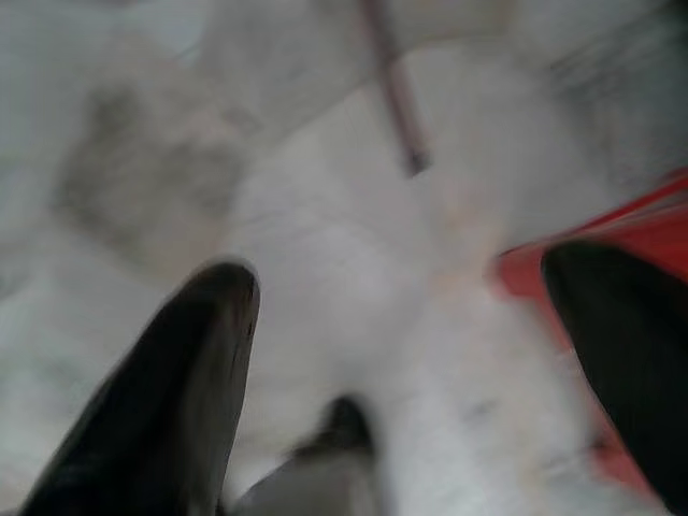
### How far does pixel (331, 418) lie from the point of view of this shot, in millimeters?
around 613 mm

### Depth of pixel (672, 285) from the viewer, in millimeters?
around 71 mm

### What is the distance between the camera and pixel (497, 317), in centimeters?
around 60.9 cm

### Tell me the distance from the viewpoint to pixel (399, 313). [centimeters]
around 62.2 cm

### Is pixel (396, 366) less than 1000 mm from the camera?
yes

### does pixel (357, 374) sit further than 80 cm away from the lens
no

